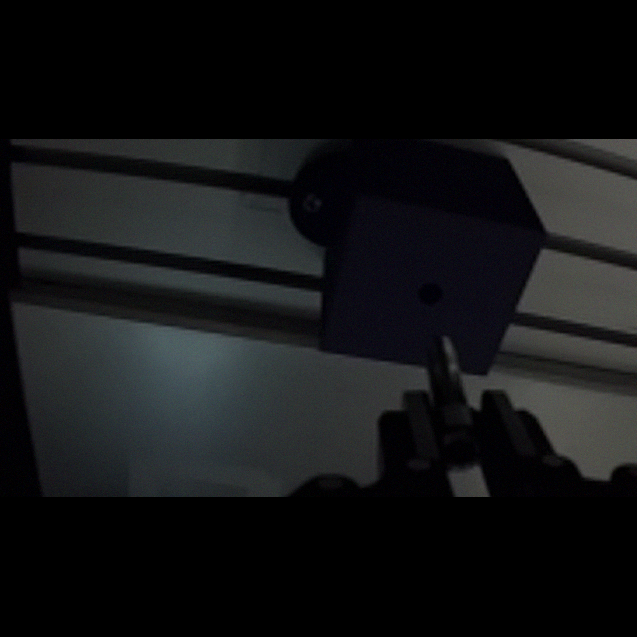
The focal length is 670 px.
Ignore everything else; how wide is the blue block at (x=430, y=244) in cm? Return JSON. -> {"value_cm": 7.7}
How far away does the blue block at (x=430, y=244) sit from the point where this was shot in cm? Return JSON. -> {"value_cm": 24.7}
